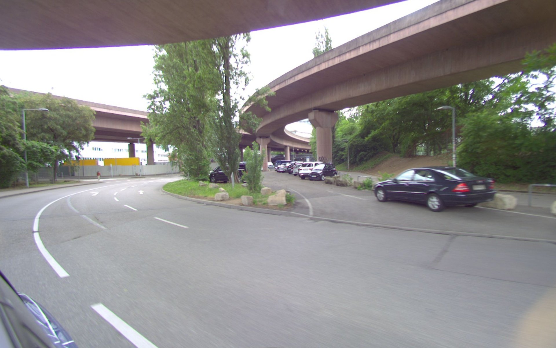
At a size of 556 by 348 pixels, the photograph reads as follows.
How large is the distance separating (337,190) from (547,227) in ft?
35.0

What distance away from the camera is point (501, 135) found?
1439 centimetres

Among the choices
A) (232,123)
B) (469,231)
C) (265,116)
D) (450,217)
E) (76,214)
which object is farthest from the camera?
(265,116)

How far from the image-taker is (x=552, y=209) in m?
8.73

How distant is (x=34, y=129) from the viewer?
3692 cm

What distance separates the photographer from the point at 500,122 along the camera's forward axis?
1548cm

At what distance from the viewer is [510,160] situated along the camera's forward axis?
15.5 meters

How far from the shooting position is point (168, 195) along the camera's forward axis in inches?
880

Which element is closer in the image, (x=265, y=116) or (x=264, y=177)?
(x=264, y=177)

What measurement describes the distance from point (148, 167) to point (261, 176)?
68.4 metres

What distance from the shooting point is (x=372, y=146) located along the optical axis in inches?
1674

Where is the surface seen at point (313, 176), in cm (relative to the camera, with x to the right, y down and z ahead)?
(358, 32, 2591)

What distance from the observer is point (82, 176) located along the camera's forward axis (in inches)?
2652

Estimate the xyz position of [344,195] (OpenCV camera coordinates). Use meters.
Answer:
(3.59, 1.12, 14.69)

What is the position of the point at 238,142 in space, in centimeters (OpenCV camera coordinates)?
(-267, -225, 2178)

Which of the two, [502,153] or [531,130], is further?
[502,153]

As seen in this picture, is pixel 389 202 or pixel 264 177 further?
pixel 264 177

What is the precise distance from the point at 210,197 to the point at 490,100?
28.0m

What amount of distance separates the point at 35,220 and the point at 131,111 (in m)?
59.2

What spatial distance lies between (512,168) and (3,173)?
4428 centimetres

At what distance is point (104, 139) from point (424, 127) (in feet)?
259

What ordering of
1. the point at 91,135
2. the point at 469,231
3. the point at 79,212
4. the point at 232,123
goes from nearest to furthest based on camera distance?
the point at 469,231 → the point at 79,212 → the point at 232,123 → the point at 91,135

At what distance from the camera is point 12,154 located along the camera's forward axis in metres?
26.8
